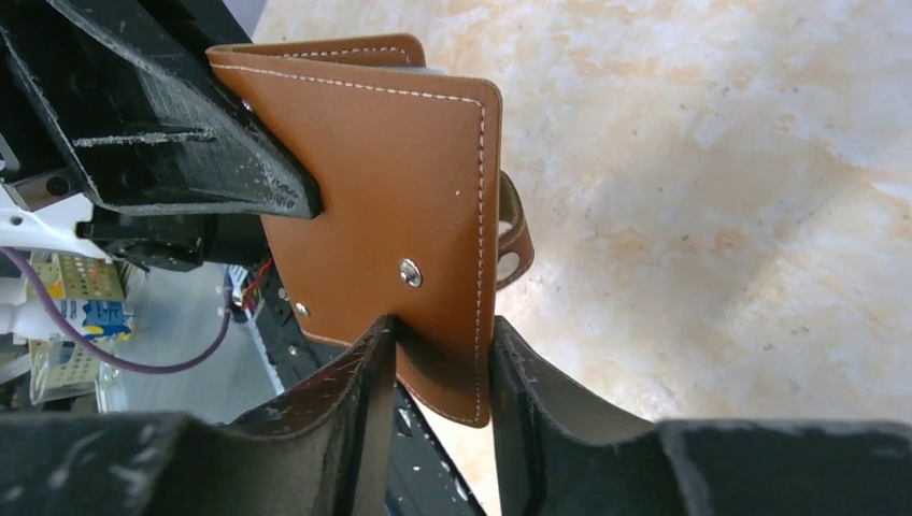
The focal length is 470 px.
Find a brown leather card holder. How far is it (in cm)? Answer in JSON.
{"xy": [387, 128], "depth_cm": 10.6}
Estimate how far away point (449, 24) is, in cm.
35.4
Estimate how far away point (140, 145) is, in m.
0.15
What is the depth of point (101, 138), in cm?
13.8
